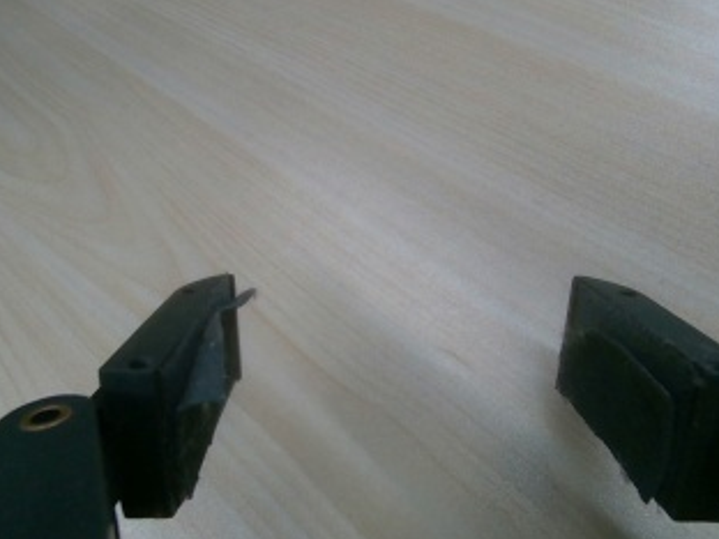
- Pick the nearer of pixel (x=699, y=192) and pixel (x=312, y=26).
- pixel (x=699, y=192)
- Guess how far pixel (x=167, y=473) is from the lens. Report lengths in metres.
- 0.068 meters
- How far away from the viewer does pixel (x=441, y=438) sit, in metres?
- 0.118 meters
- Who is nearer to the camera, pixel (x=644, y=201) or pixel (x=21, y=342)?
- pixel (x=644, y=201)
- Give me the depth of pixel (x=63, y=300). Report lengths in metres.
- 0.157 meters
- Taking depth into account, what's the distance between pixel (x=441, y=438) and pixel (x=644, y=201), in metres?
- 0.082 meters
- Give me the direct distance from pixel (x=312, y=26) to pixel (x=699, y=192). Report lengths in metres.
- 0.140 meters
